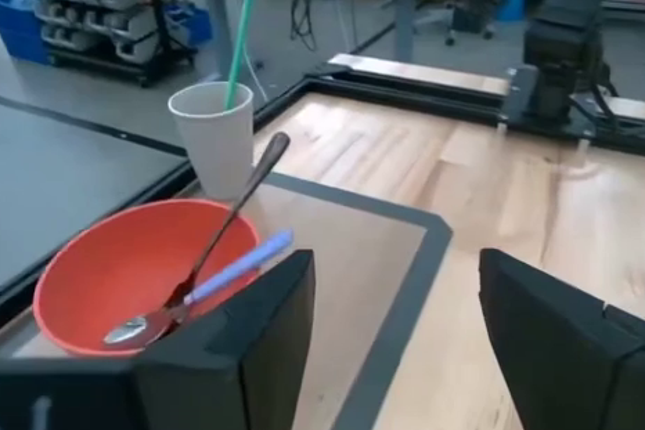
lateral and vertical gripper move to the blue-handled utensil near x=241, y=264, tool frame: Left: 9.2 cm, down: 9.6 cm.
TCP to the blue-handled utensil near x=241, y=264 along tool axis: 17.8 cm.
